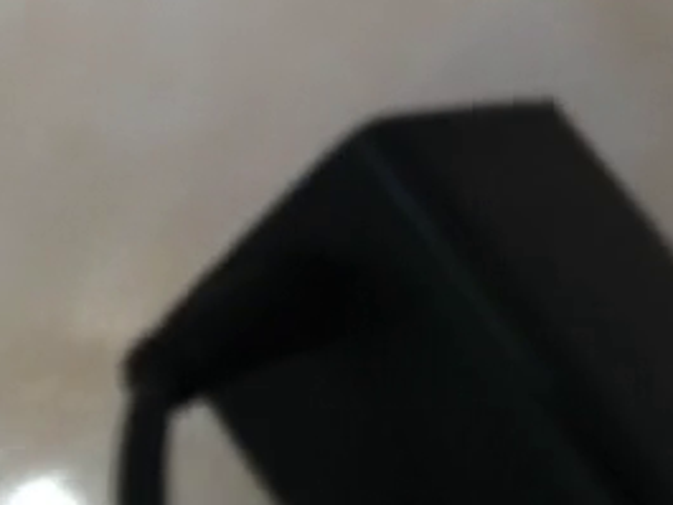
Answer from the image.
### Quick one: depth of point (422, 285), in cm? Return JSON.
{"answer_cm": 8.3}

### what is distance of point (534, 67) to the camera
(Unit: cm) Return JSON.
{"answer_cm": 12.7}

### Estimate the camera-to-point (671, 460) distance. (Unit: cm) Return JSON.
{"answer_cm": 8.3}

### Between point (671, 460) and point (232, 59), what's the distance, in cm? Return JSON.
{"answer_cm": 6.3}

